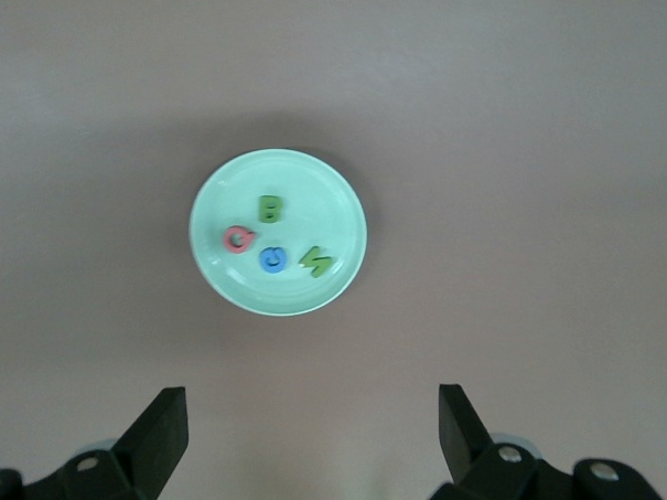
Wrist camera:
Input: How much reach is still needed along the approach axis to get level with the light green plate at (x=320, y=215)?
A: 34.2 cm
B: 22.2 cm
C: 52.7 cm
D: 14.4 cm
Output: A
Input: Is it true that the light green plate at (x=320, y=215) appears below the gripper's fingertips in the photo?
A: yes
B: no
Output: B
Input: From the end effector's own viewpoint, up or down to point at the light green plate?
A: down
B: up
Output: B
